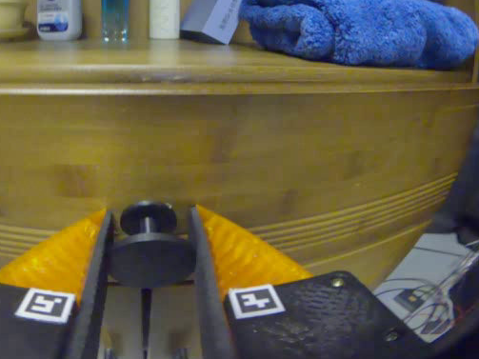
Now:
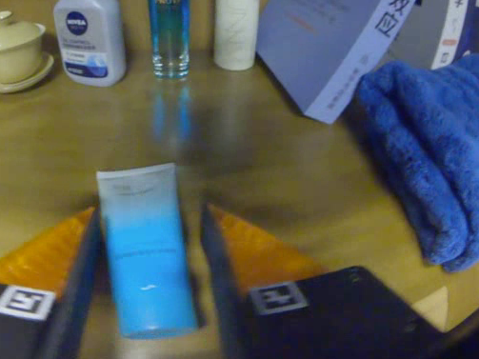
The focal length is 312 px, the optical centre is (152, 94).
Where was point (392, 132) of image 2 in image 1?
[255, 16]
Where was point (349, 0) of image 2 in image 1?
out of view
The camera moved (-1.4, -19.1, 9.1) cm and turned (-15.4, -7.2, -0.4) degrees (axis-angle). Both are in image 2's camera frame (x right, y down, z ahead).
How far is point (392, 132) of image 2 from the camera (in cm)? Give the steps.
In image 1: (255, 16)
Lens distortion: too large to triangulate
Depth by eye ≈ 15.5 cm
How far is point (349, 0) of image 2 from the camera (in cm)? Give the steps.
In image 1: out of view, so can't triangulate
Depth by eye ≈ 19.7 cm
